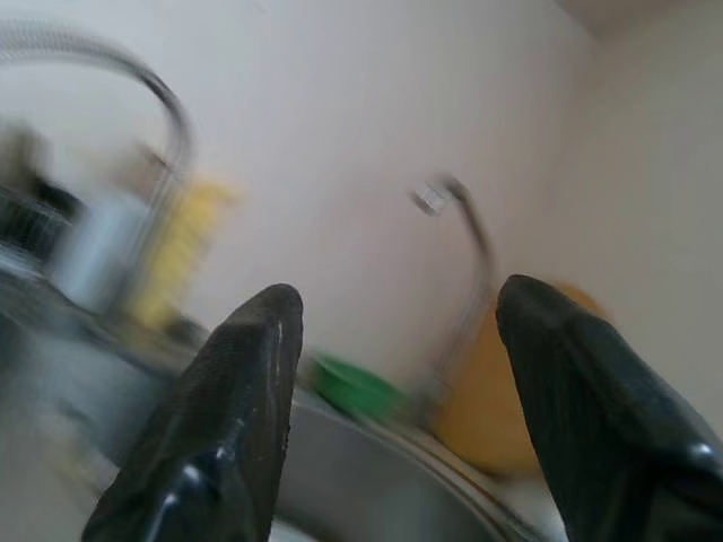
Camera distance of pixel column 531, row 138? Roughly is fine. 88 centimetres
Pixel column 554, row 85: more than 200 centimetres from the lens or not? No
closer to camera: pixel column 68, row 386 or pixel column 562, row 86? Pixel column 68, row 386
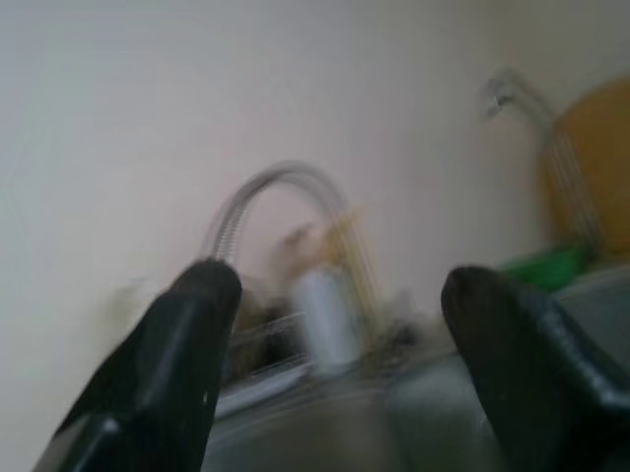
Camera distance of pixel column 516, row 143? Roughly is fine. 89 centimetres
Pixel column 271, row 389: more than 60 centimetres from the lens or not? No
closer to camera: pixel column 458, row 334 or pixel column 520, row 71? Pixel column 458, row 334
